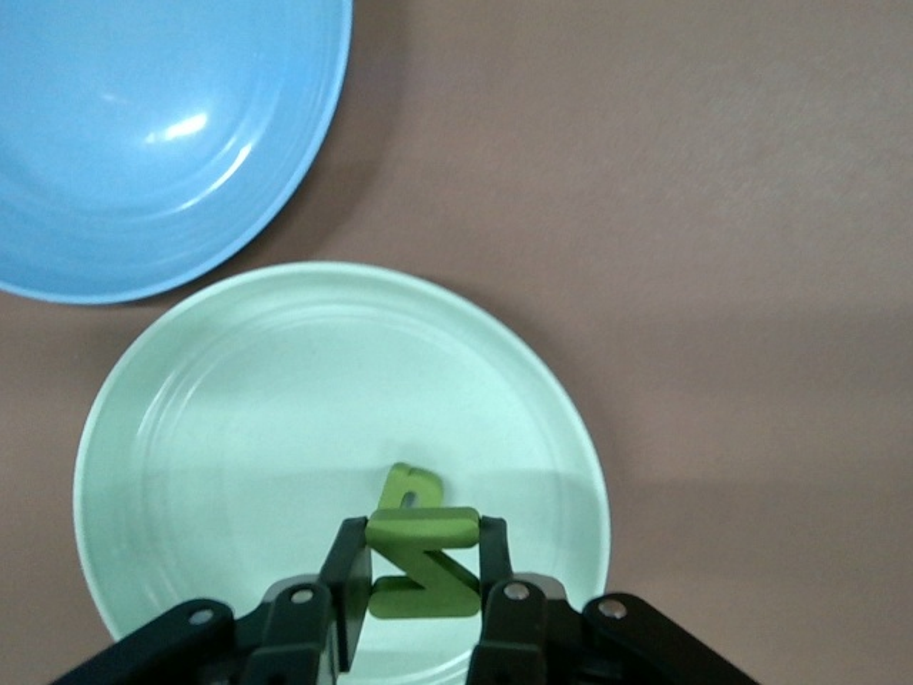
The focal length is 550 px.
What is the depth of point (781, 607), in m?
0.221
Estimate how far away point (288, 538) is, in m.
0.228
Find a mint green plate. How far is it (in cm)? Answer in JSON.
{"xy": [251, 424], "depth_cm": 22.1}
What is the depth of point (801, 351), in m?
0.206
